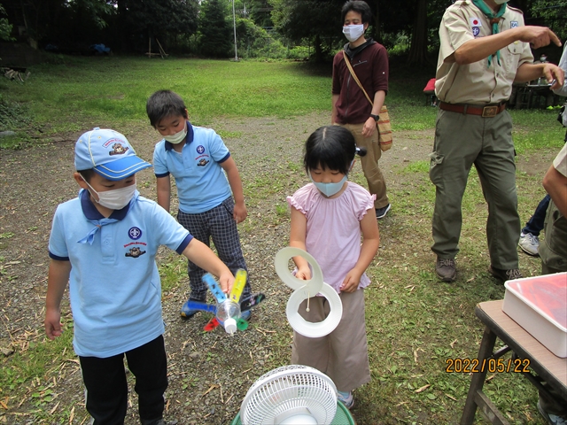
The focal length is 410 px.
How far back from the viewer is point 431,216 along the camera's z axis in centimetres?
439

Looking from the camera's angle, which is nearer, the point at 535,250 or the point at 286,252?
the point at 286,252

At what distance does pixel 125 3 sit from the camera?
30.6 m

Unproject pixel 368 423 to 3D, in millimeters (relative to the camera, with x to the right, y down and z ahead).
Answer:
(435, 1087, 2092)

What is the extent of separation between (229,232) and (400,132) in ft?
22.8

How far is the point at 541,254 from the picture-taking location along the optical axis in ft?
7.48

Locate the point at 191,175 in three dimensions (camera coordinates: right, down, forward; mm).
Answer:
(-580, -233, 2574)

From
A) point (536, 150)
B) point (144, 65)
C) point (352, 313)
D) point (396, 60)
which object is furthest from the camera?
point (144, 65)

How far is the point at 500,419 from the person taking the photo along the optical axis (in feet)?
5.49

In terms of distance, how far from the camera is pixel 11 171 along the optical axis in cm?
618

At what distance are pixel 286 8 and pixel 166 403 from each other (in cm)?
2131

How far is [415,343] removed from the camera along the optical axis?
2.62 m

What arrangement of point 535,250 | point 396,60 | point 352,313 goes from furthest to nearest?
point 396,60
point 535,250
point 352,313

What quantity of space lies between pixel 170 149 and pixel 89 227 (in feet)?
3.32

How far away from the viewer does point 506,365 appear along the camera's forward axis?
2410 millimetres

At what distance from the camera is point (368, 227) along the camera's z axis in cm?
194

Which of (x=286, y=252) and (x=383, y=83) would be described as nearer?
(x=286, y=252)

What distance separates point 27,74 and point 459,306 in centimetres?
1927

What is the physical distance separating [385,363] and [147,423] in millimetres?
1375

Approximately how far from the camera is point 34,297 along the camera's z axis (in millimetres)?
3275

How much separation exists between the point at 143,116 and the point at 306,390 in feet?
32.7

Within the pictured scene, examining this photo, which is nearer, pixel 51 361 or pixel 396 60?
pixel 51 361

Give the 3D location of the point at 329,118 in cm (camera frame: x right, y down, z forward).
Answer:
(116, -239, 1032)
